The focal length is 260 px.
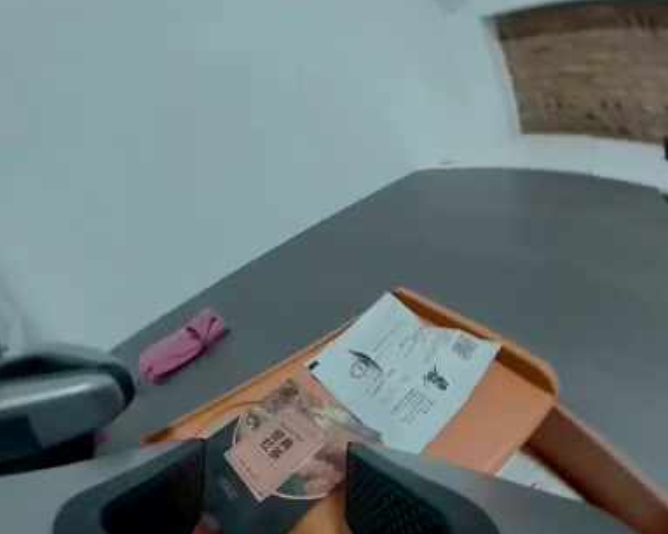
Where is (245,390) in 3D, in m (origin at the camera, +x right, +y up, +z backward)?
(-0.064, -0.090, -0.171)

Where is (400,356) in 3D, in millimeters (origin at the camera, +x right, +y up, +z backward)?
(41, -52, -151)

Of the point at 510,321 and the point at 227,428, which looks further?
the point at 510,321

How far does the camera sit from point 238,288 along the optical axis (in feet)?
1.727

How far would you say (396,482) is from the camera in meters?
0.055

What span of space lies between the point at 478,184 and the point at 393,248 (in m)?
0.389

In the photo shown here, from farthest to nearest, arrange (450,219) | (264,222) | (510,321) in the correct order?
(264,222) → (450,219) → (510,321)

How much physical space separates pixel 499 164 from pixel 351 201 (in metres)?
0.494

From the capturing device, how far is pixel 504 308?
0.282 m

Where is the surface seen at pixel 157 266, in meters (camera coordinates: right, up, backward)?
(-0.384, 0.015, -0.505)

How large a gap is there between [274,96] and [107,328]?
69.0 cm

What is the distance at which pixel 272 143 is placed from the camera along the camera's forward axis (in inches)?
25.10

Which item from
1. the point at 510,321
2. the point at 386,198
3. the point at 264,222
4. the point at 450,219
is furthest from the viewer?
the point at 386,198

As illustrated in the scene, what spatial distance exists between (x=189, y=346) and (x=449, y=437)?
0.366 meters

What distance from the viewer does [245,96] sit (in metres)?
0.571

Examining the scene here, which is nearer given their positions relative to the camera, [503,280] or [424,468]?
[424,468]

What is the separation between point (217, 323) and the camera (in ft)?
1.266

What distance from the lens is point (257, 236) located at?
650 mm

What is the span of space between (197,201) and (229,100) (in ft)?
0.823

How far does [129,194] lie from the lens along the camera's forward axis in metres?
0.446

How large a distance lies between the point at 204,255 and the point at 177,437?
496 millimetres

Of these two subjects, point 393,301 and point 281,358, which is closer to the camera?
point 393,301

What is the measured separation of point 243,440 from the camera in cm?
12.7
